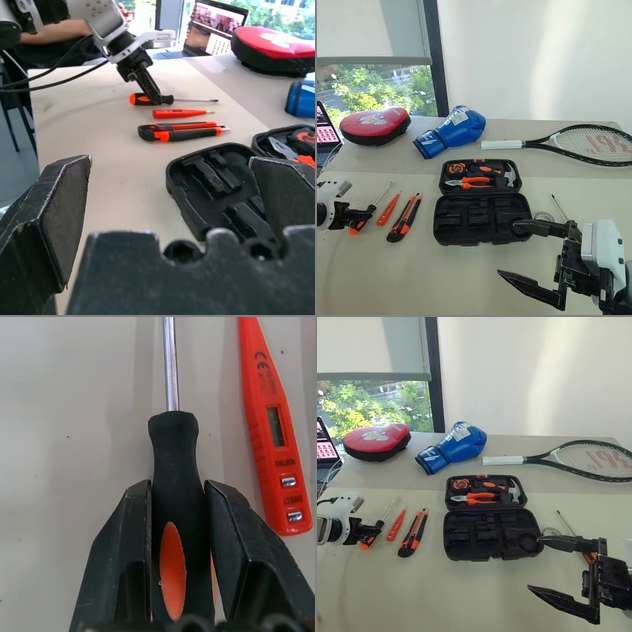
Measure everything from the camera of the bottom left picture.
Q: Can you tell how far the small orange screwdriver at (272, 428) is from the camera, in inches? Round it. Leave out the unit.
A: 4
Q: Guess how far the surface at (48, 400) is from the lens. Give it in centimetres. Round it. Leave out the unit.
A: 10
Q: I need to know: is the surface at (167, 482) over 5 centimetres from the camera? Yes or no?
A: Yes
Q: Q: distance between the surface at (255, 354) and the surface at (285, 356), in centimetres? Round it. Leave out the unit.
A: 2
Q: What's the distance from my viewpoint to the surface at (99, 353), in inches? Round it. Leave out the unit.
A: 4
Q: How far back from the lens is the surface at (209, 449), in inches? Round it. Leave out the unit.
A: 4
